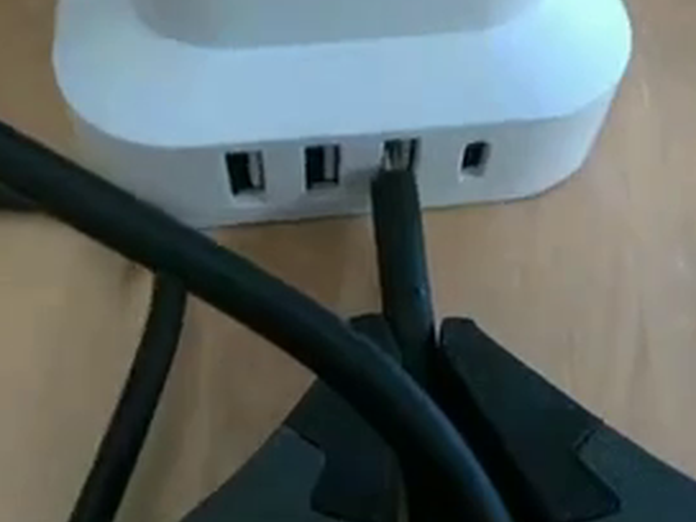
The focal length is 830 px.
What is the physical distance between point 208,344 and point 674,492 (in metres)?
0.067

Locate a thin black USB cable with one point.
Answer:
(403, 267)

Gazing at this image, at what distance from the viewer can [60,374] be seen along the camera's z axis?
112 mm

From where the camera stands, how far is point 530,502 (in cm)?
6.5

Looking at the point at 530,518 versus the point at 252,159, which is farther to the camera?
the point at 252,159

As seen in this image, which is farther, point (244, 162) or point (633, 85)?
point (633, 85)

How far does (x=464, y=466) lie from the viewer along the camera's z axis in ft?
0.247

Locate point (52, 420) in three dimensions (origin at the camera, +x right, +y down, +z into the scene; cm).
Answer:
(-3.8, 2.1, 10.8)

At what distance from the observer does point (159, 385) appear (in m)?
0.109

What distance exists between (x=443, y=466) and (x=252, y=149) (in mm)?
50

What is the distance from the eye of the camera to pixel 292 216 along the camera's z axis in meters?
0.123

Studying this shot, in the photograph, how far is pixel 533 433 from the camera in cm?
7.4

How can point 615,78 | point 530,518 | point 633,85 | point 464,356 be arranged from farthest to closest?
point 633,85
point 615,78
point 464,356
point 530,518

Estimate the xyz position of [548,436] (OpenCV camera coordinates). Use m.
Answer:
(0.017, 0.015, 0.073)

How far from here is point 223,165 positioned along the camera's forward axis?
10.9 cm

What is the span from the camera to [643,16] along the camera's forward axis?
15.4 centimetres

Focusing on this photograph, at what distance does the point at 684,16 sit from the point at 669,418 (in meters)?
0.083

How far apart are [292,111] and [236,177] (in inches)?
0.50
